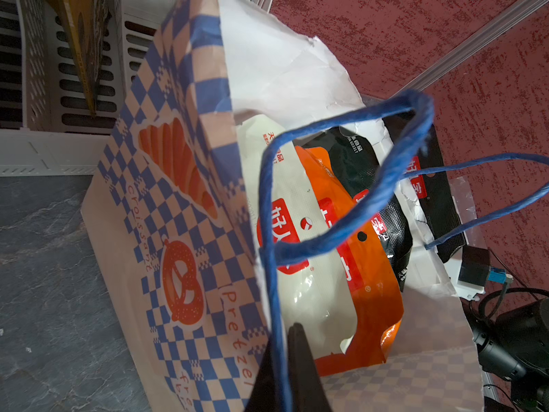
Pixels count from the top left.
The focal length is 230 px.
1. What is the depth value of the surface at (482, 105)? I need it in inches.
23.6
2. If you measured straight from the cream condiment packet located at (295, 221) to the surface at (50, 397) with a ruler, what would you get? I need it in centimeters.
30.0
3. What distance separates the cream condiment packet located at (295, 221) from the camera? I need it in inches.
6.7
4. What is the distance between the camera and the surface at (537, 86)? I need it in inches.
20.2
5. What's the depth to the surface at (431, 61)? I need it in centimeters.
65.3
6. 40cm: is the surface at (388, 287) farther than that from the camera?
no
